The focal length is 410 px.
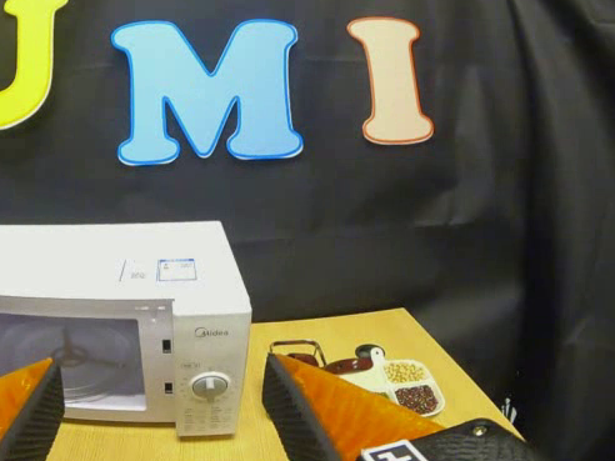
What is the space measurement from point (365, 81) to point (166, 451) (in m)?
0.805

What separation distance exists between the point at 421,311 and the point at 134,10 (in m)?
0.968

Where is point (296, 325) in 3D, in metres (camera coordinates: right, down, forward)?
(-0.012, 0.215, 0.792)

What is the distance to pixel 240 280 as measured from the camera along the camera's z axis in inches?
17.76

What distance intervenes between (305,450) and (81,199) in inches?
27.13

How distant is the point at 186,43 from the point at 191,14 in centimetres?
6.8

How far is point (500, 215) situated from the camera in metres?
0.928

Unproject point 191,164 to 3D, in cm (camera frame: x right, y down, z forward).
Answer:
(-21.0, -13.9, 70.2)

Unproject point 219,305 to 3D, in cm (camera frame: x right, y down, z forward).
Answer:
(-8.4, 8.6, 38.7)

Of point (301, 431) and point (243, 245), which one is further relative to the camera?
point (243, 245)

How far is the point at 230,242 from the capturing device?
767 mm

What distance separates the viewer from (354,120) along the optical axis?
78.2 centimetres

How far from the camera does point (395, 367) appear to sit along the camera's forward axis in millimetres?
639

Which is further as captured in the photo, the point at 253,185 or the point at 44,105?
the point at 253,185

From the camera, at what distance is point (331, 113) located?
0.764m

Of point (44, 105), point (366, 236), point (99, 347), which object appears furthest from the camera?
point (366, 236)

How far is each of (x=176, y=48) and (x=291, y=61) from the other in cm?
22.3

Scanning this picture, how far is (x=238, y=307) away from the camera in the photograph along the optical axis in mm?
390

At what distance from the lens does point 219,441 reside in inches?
18.37

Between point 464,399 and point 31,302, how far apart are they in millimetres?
644

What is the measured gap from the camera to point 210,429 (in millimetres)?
450

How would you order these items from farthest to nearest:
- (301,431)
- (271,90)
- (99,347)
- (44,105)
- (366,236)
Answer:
(366,236), (271,90), (44,105), (99,347), (301,431)

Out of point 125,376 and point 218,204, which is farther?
point 218,204
